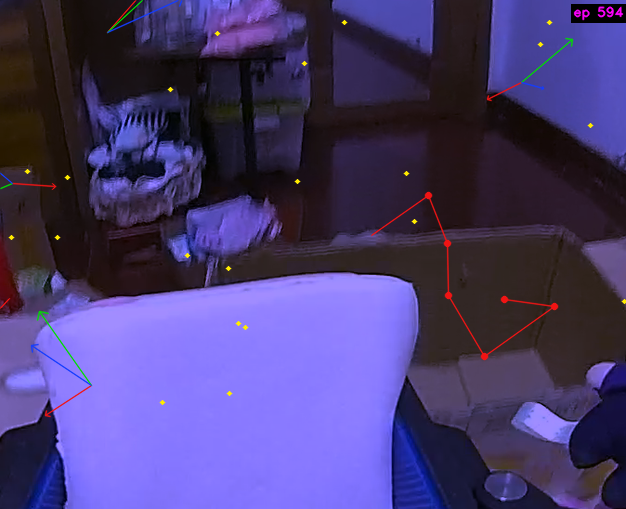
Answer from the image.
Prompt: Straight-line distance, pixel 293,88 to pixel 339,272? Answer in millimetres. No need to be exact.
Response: approx. 1284 millimetres

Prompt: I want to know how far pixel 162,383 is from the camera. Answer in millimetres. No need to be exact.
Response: approx. 88 millimetres

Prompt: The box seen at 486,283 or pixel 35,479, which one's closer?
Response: pixel 35,479

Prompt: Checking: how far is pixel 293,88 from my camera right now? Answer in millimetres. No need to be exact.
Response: approx. 1560 millimetres

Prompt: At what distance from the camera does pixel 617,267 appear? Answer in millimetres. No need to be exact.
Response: approx. 514 millimetres

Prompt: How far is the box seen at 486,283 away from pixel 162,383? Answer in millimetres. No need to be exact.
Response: approx. 332 millimetres

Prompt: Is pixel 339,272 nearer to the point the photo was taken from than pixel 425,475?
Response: nope

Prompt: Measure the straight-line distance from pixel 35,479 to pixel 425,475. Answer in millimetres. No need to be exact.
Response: approx. 61 millimetres

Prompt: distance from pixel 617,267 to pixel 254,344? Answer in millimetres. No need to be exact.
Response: approx. 525 millimetres

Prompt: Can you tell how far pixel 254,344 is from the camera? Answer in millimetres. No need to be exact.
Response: approx. 93 millimetres

